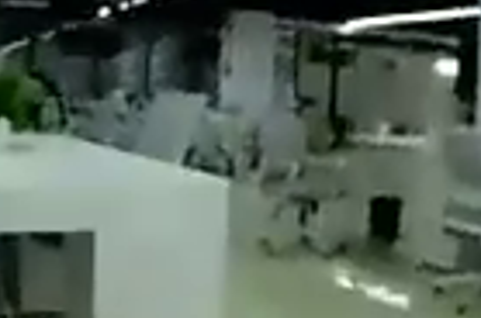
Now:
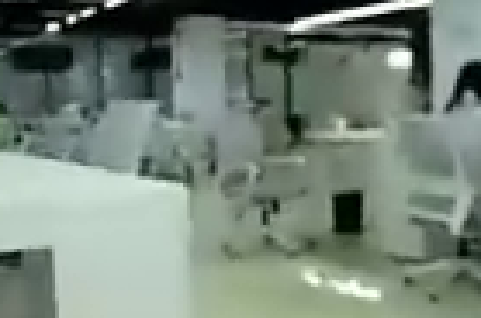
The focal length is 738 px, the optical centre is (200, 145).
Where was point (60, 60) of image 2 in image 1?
[110, 46]
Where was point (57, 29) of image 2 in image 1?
[108, 14]
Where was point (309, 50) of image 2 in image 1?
[358, 52]
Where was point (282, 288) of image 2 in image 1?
[313, 289]
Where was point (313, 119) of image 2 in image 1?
[357, 122]
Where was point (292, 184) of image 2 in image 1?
[331, 186]
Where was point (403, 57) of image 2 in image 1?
[449, 66]
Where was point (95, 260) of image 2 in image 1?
[134, 247]
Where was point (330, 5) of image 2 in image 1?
[381, 8]
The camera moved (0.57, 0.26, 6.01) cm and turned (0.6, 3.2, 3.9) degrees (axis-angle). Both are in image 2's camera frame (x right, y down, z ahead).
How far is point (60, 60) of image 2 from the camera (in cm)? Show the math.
Same point in image 1: (110, 46)
Lens distortion: small
With the camera's turn undone = (110, 46) rotated by (-0.6, -3.2, -3.9) degrees = (62, 61)
Shift in x = 62 − 60 = 2 px, too small to triangulate
Estimated depth ≈ 515.9 cm
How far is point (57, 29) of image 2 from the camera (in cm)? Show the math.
Same point in image 1: (108, 14)
Lens distortion: small
With the camera's turn undone = (108, 14) rotated by (-0.6, -3.2, -3.9) degrees = (58, 29)
Shift in x = 58 − 57 = 1 px, too small to triangulate
Estimated depth ≈ 514.6 cm
